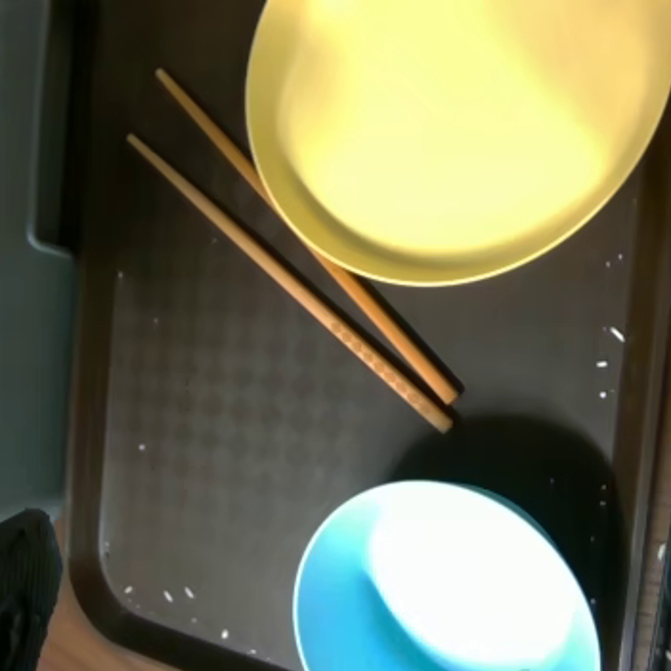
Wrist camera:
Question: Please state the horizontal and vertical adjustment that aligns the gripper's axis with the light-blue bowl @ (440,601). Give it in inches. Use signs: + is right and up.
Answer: (1.5, -5.9)

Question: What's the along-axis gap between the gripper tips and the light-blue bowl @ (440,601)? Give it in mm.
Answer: 133

